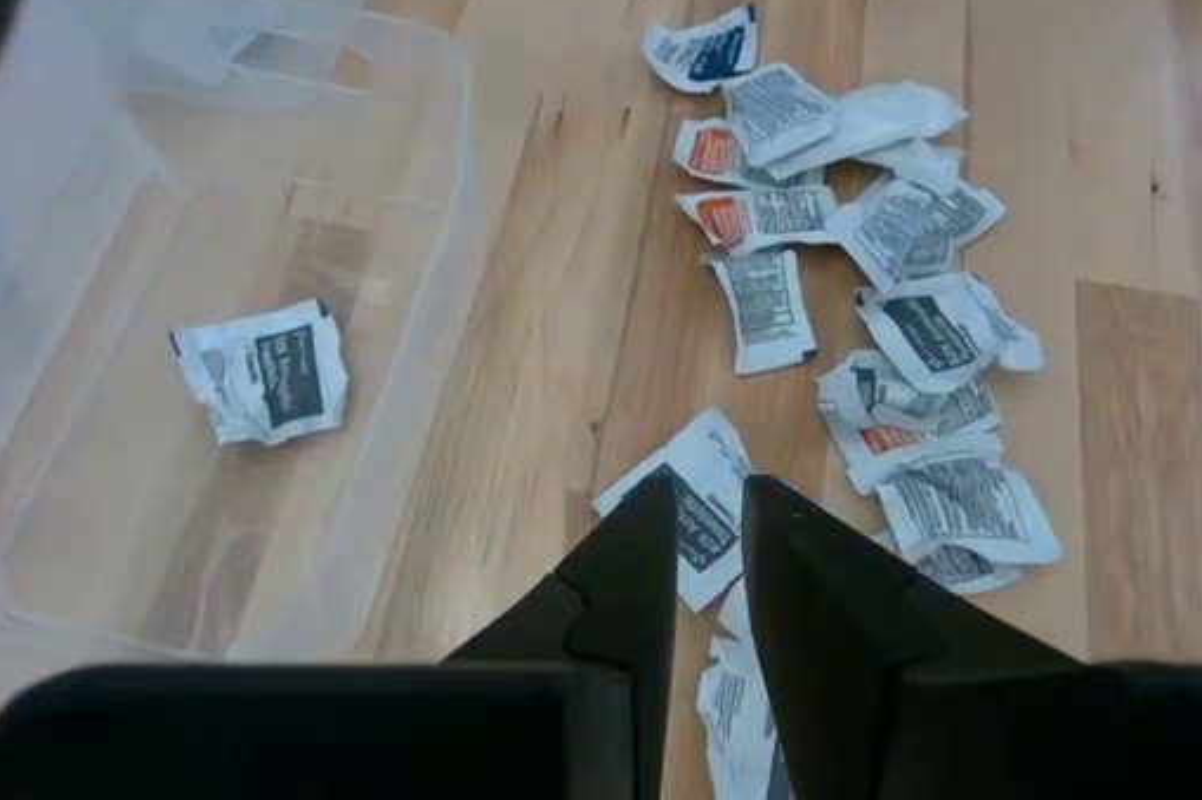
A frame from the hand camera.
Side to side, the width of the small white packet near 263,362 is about 50 mm.
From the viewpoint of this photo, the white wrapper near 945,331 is 266 mm away.
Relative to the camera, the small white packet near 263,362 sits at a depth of 261 mm.
